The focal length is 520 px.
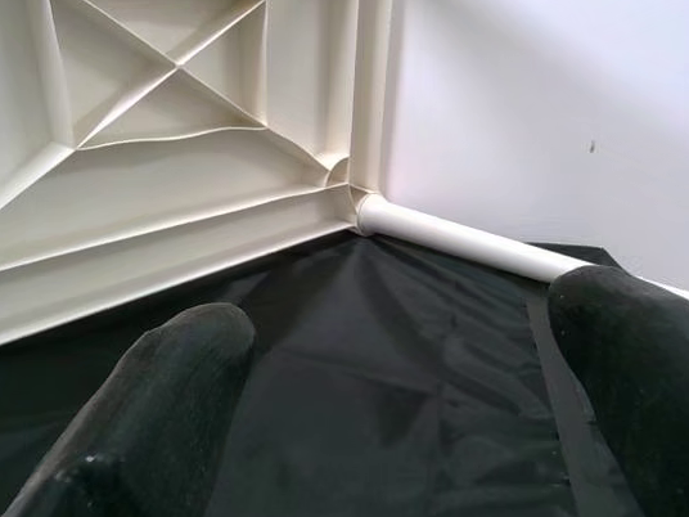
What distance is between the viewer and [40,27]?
0.307 metres

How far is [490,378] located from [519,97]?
1.104ft

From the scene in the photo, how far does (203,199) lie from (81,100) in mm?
119

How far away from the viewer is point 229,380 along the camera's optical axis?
8.4 centimetres

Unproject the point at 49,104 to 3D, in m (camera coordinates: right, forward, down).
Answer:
(-0.181, 0.325, -0.094)

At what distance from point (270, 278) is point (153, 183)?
12.6 centimetres

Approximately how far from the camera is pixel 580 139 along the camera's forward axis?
540mm

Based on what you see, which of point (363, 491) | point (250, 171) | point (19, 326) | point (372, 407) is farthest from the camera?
point (250, 171)

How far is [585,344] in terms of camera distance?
3.48 inches

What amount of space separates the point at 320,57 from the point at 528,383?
12.99 inches

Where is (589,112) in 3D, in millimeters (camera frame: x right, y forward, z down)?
(251, 531, -150)

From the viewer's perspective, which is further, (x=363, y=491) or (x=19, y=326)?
(x=19, y=326)

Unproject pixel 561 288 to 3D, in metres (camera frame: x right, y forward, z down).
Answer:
(0.041, 0.098, 0.006)

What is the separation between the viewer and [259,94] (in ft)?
1.430

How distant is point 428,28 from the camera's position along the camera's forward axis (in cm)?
53.0

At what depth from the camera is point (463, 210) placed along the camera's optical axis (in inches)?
22.90

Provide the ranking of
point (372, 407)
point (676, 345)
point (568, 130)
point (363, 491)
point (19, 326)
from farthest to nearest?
point (568, 130)
point (19, 326)
point (372, 407)
point (363, 491)
point (676, 345)

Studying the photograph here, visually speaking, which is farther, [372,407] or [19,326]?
[19,326]

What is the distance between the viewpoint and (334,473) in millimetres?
257

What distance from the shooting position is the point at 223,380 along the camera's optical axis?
0.082 m

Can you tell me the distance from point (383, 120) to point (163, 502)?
53.9cm

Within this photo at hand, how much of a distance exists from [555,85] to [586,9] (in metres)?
0.072

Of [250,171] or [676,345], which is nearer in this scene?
[676,345]
